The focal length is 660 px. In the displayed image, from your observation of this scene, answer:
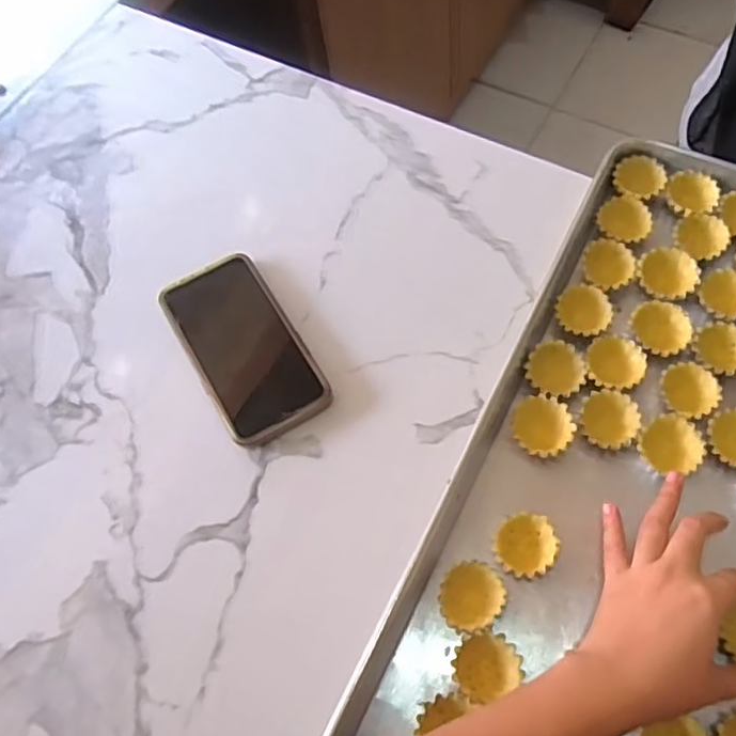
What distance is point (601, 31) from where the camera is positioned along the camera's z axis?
1729 mm

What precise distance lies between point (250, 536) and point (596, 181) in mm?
390

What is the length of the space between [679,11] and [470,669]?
1.834 meters

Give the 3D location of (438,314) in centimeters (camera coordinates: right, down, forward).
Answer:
(5.8, -4.2, 52.8)

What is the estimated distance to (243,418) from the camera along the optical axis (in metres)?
0.525

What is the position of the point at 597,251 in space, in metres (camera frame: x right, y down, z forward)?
(0.186, -0.093, 0.522)

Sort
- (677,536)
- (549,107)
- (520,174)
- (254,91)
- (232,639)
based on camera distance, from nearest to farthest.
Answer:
1. (677,536)
2. (232,639)
3. (520,174)
4. (254,91)
5. (549,107)

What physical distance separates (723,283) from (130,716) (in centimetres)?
52.4

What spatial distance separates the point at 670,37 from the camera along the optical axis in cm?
170.4

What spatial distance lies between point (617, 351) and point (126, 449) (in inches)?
14.79

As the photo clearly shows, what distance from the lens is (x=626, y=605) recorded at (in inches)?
13.99

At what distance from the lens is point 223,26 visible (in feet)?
2.879

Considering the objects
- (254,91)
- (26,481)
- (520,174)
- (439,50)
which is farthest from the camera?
(439,50)

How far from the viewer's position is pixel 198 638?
1.450ft

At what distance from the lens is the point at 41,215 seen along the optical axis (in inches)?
23.99

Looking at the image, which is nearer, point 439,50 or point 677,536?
point 677,536

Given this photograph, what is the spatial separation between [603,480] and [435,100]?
118.5 cm

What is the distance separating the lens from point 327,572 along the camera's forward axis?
44.6 centimetres

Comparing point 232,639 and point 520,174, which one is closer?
point 232,639

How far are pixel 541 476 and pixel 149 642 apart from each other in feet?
0.950

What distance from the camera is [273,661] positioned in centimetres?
42.7

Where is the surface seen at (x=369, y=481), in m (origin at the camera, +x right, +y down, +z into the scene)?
(0.002, 0.081, 0.469)

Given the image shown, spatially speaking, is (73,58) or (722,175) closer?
(722,175)
